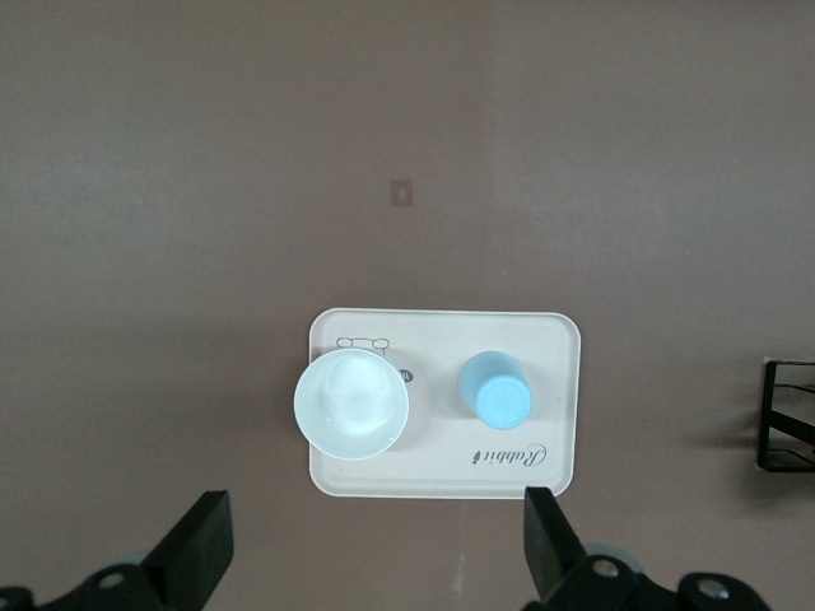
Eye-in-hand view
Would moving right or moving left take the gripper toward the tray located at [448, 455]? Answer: Right.
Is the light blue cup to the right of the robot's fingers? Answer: Yes.
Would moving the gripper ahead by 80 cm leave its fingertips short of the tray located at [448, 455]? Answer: No.
